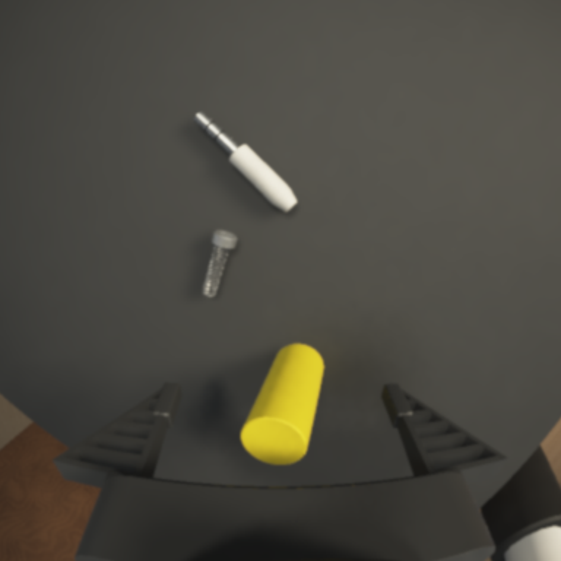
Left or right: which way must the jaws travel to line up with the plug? Left.
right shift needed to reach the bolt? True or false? False.
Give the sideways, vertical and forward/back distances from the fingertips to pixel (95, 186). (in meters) 0.115 m to the left; 0.086 m up; 0.079 m forward.
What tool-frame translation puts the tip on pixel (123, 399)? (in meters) 0.121 m to the left; 0.075 m down; 0.069 m forward.
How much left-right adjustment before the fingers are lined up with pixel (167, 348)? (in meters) 0.072 m to the left.
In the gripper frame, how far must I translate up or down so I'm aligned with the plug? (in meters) 0.093 m up.
